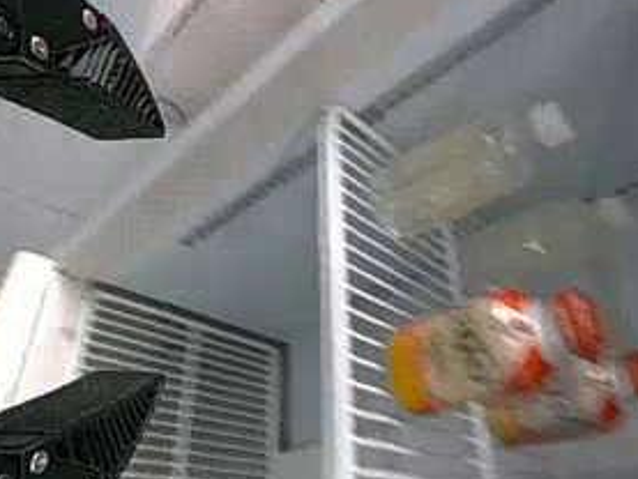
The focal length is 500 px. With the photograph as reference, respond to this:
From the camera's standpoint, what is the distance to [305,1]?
3.799 ft

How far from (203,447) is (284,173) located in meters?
0.444

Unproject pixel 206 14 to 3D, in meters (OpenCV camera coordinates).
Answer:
(-0.266, -0.531, 1.199)

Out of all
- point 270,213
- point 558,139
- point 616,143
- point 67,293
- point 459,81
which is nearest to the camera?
point 558,139

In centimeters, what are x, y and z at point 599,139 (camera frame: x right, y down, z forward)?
(27.5, -9.8, 48.1)

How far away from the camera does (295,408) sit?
33.21 inches

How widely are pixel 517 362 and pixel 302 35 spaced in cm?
29.5

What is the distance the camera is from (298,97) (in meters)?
0.438

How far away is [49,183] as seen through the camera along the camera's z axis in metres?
0.987

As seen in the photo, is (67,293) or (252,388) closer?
(67,293)

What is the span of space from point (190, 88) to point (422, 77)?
3.547 ft

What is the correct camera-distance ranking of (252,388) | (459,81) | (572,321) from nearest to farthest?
(572,321) → (459,81) → (252,388)

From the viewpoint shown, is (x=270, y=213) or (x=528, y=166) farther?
(x=270, y=213)

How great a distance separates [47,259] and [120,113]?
0.625 m

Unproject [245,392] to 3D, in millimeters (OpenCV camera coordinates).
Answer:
(-120, 251, 816)

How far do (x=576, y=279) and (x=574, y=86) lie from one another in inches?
9.53

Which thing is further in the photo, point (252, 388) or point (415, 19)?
point (252, 388)

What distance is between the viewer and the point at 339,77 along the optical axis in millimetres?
419

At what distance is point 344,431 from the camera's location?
0.928ft

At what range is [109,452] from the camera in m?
0.141

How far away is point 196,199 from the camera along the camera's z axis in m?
0.552

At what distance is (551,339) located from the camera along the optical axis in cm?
27.5

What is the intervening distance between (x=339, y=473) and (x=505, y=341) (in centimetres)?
11.8
